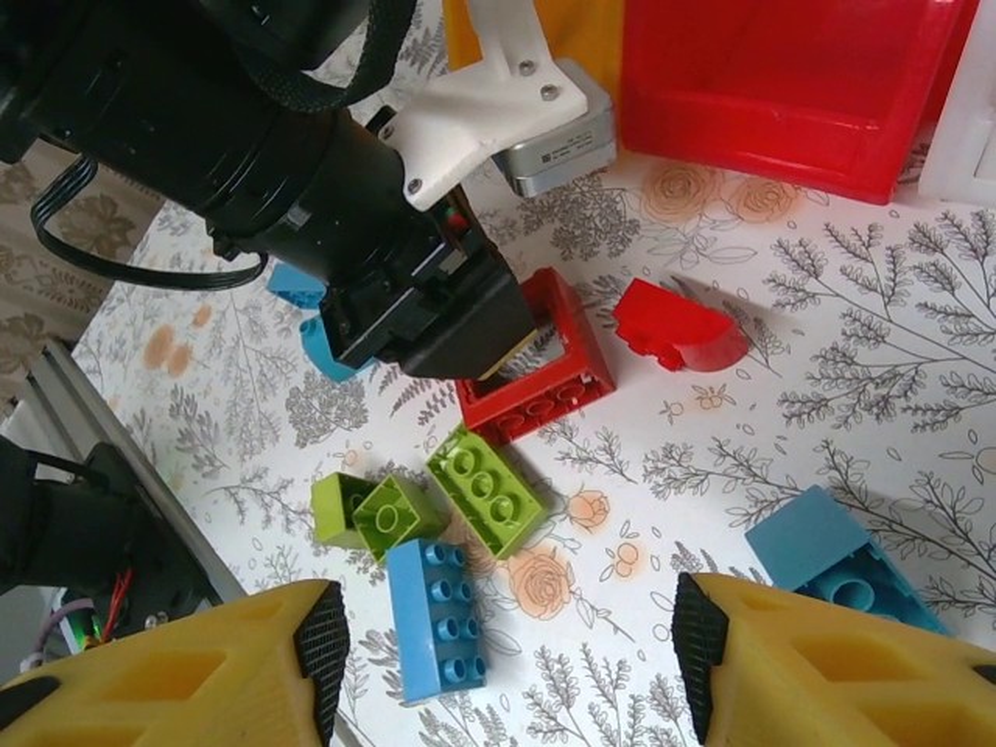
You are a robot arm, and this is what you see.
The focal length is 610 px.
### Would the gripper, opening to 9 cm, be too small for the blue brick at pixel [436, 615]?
No.

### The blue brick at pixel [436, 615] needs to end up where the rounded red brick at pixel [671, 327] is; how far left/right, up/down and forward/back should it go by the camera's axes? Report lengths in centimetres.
right: 9.5, up: 12.0, back: 1.5

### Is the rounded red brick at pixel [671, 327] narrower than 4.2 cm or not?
Yes.

